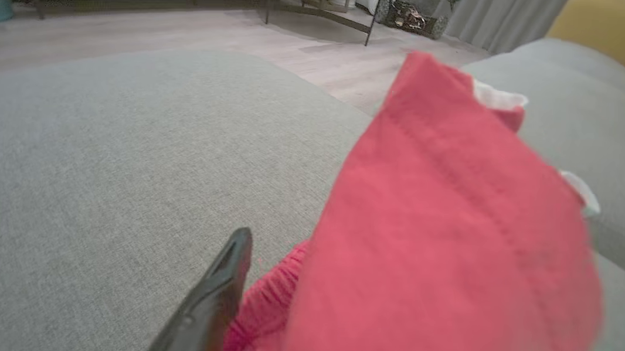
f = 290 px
the spot at pixel (92,310) to the spot at pixel (112,91) dist (inches)	9.5
the spot at pixel (92,310) camera depth (inches)	5.0
point-to-point distance the spot at pixel (571,32)–the spot at pixel (223,74) (inches)	105.9
dist the spot at pixel (0,43) to the spot at pixel (296,47) (inches)	54.6
more distant of the spot at pixel (296,47) / the spot at pixel (0,43)	spot at pixel (296,47)
